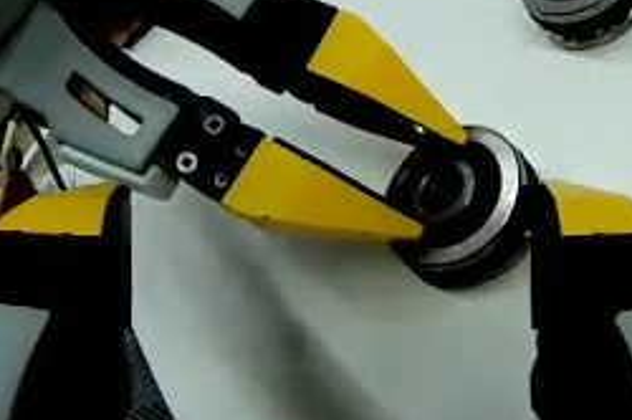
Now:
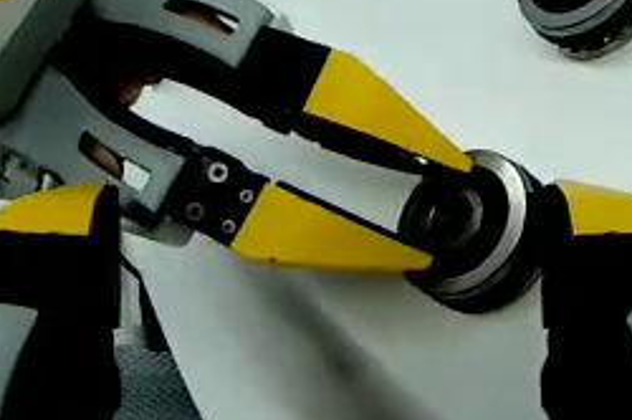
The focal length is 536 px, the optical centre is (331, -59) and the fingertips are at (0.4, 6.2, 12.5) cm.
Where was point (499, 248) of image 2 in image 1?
[489, 223]
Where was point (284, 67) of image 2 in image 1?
[288, 23]
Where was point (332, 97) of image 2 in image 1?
[336, 57]
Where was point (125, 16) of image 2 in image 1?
out of view
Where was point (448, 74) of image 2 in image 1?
[440, 54]
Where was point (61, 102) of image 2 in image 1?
[52, 39]
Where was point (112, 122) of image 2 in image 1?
[105, 64]
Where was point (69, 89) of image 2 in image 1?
[61, 27]
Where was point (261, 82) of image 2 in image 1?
[262, 37]
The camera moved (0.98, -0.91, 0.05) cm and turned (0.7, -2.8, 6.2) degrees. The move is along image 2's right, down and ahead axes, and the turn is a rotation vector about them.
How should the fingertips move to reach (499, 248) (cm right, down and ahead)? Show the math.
In image 1: (489, 223)
Lens distortion: large, but it has little effect on this depth
Without the rotation = (489, 223) rotated by (-0.7, 2.8, -6.2) degrees = (550, 216)
Shift in x = 550 − 499 = 51 px
Pixels from centre = 550 − 331 = 219 px
Depth = (focal length × move right − pixels from centre × move ahead) / shift = (536 × 0.98 − 219 × 0.05) / 51 = (525.28 − 10.95) / 51 = 514.33 / 51 = 10.1 cm
Right of the camera ≈ 3.7 cm
Down from the camera ≈ 6.8 cm
Offset = (right, down, depth) − fingertips = (3.7, 6.8, 10.1) − (0.4, 6.2, 12.5) = (3.3, 0.6, -2.4) cm
Is that point where the fingertips would close? maybe
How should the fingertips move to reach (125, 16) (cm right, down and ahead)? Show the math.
In image 1: out of view, so can't triangulate
Depth by eye ≈ 15.4 cm
Right of the camera ≈ -6.3 cm
Down from the camera ≈ 2.3 cm
Offset = (right, down, depth) − fingertips = (-6.3, 2.3, 15.4) − (0.4, 6.2, 12.5) = (-6.7, -3.9, 2.9) cm
Is that point where the fingertips would close? no
